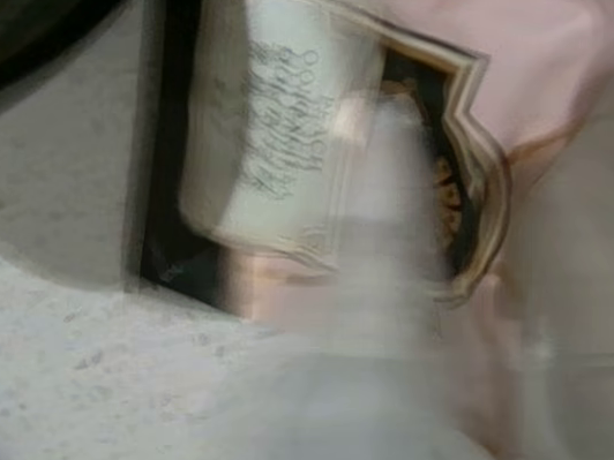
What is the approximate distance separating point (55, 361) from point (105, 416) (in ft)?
0.057

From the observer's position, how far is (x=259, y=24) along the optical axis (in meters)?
0.109

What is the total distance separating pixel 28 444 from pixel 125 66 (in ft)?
0.349

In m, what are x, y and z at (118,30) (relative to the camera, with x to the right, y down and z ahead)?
(-0.034, -0.037, 0.140)

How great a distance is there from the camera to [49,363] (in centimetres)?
18.4

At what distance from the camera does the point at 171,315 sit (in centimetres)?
16.2

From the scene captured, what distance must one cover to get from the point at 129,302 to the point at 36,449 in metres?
0.058

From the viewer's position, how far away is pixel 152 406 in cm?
17.5

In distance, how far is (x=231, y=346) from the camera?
0.158 meters

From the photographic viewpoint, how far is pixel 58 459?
19.5cm

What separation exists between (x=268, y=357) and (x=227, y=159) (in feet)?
0.174

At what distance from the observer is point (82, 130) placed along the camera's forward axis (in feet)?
0.504

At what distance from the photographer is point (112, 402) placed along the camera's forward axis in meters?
0.180

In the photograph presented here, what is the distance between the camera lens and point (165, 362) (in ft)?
0.552

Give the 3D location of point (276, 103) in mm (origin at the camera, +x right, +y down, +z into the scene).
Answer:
(-4, -19, 112)

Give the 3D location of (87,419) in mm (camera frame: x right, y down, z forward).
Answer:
(-51, 44, 186)
